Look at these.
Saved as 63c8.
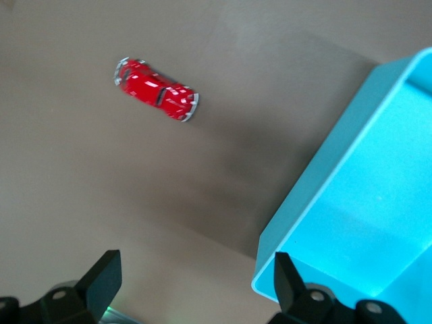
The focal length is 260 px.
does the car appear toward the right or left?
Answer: Left.
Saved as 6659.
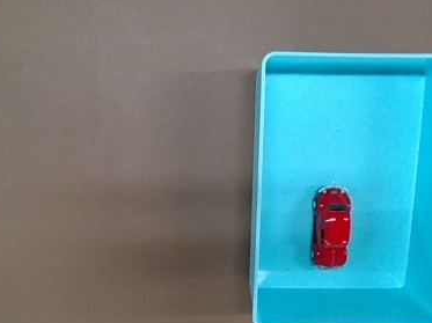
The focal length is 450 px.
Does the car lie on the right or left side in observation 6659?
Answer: Right.
